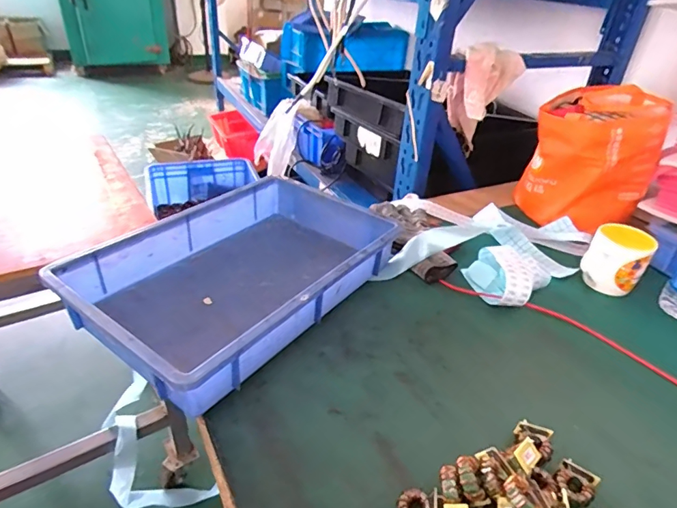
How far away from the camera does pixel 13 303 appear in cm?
117.4

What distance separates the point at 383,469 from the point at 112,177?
0.804m

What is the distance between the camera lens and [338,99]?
1.218 metres

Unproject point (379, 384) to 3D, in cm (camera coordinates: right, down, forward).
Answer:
(5.0, 15.8, 54.9)

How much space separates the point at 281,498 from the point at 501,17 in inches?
71.50

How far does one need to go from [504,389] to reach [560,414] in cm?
6.6

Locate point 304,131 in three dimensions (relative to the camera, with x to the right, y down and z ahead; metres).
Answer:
(-0.107, -0.389, 1.441)

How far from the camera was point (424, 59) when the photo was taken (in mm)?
859

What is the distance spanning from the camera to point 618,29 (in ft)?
3.460

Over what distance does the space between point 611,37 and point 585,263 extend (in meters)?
0.687

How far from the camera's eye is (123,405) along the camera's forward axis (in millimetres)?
928

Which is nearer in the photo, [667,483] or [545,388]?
[667,483]

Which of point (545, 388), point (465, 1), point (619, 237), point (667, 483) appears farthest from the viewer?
point (465, 1)

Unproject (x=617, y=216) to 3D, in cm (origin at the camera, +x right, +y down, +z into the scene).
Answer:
(52.7, -7.2, 85.7)

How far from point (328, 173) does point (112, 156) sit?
2.011ft

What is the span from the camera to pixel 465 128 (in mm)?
1046

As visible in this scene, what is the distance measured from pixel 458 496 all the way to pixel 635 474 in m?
0.209

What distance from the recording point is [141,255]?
0.649m

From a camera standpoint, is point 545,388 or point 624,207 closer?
point 545,388

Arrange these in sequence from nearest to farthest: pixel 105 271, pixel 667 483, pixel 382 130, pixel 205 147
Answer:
1. pixel 667 483
2. pixel 105 271
3. pixel 382 130
4. pixel 205 147

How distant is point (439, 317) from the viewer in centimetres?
66.1

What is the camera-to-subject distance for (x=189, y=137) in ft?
6.627

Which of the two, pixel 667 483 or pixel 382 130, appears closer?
pixel 667 483
